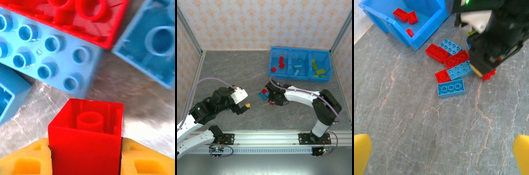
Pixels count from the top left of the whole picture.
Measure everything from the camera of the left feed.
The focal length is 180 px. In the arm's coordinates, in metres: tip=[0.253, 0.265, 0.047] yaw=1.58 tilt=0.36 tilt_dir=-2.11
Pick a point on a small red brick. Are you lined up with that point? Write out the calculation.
Small red brick: pixel (86, 142)
Spot straight below the gripper: (89, 148)
Gap right in the image ≈ 0.004 m
Gap up in the image ≈ 0.018 m
Image right, in the arm's axes = (cos(yaw), sin(yaw)) = (cos(1.58), sin(1.58)) = (-0.009, 1.000)
Image up, in the arm's axes = (-sin(yaw), cos(yaw)) = (-1.000, -0.009)
Move = gap right × image right + gap up × image up = 0.004 × (-0.009, 1.000) + 0.018 × (-1.000, -0.009) = (-0.018, 0.004) m
Target = tip + move = (0.253, 0.265) + (-0.018, 0.004) = (0.235, 0.269) m
Distance to move = √((-0.018)² + 0.004²) = 0.018 m
Lined up (within 0.02 m)? 0.018 < 0.02, so yes
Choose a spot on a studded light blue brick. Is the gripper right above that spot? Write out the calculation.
Studded light blue brick: pixel (43, 49)
Spot straight below the gripper: (89, 148)
Gap right in the image ≈ -0.030 m
Gap up in the image ≈ 0.050 m
Image right, in the arm's axes = (cos(yaw), sin(yaw)) = (cos(1.58), sin(1.58)) = (-0.009, 1.000)
Image up, in the arm's axes = (-sin(yaw), cos(yaw)) = (-1.000, -0.009)
Move = gap right × image right + gap up × image up = -0.030 × (-0.009, 1.000) + 0.050 × (-1.000, -0.009) = (-0.050, -0.030) m
Target = tip + move = (0.253, 0.265) + (-0.050, -0.030) = (0.203, 0.235) m
Distance to move = √((-0.050)² + (-0.030)²) = 0.058 m
Lined up (within 0.02 m)? 0.058 ≥ 0.02, so no
